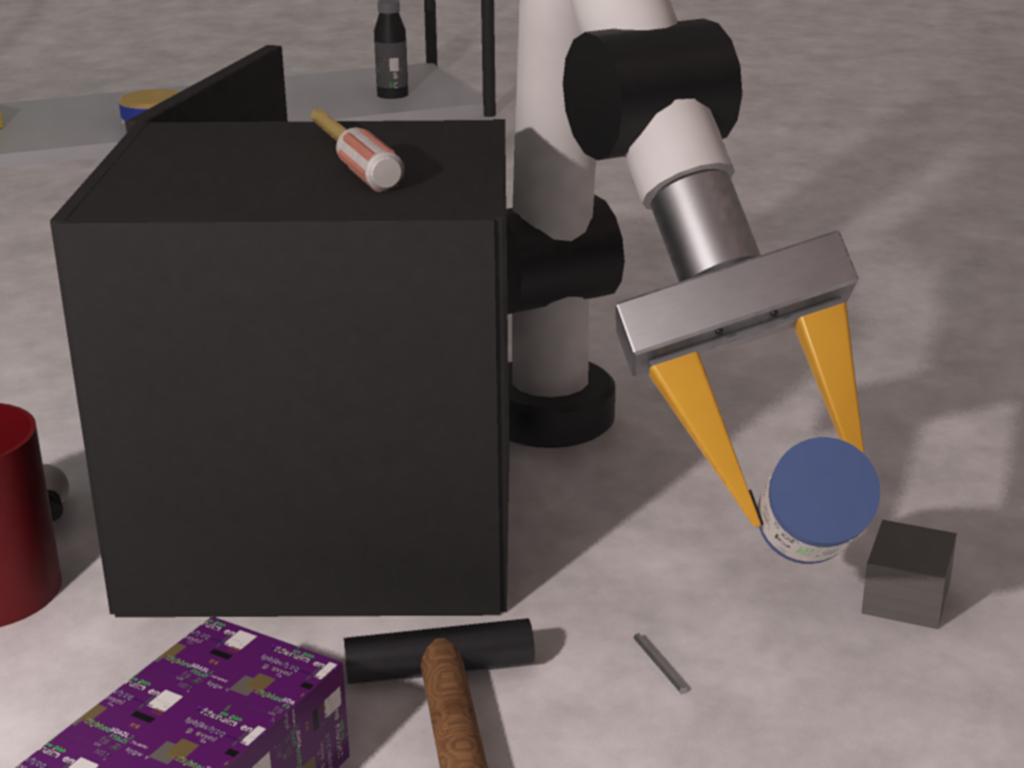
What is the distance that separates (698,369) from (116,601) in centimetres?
38.9

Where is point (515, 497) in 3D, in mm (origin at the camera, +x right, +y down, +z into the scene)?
(3, 82, 1056)

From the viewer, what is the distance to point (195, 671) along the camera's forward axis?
767 millimetres

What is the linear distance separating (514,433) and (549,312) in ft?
0.325

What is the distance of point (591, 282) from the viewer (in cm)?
108.9

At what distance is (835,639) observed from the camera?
896 mm

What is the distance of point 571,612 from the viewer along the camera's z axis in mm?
925

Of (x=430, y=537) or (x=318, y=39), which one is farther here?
(x=318, y=39)

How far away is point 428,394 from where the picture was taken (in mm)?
857

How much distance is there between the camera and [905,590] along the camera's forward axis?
90.2cm

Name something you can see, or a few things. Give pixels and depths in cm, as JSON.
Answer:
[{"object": "bottle", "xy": [818, 500], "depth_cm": 78.9}]

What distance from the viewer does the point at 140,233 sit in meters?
0.815

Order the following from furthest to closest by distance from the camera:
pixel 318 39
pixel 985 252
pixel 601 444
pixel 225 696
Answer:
pixel 318 39 > pixel 985 252 > pixel 601 444 > pixel 225 696

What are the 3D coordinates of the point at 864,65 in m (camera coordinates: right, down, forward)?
(0.535, -0.483, 2.231)

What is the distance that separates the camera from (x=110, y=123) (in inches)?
75.28

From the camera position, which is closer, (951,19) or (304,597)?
(304,597)

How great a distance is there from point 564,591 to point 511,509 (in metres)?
0.110

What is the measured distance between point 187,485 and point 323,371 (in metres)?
0.115
